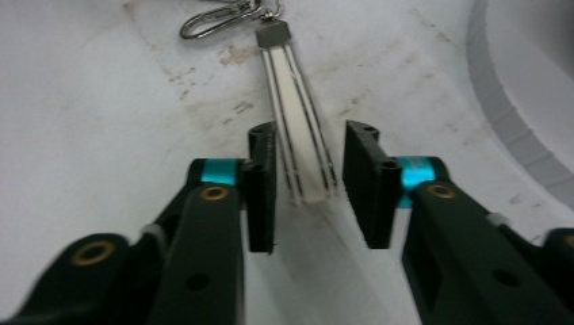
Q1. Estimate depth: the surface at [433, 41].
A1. Looks like 0.139 metres.

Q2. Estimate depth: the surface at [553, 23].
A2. Looks like 0.120 metres.

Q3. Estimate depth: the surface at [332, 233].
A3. Looks like 0.115 metres.

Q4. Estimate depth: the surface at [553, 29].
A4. Looks like 0.119 metres.

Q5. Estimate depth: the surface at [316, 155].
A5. Looks like 0.123 metres.

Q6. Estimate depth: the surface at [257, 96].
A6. Looks like 0.138 metres.

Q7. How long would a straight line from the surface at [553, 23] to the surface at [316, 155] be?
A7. About 0.111 metres apart.

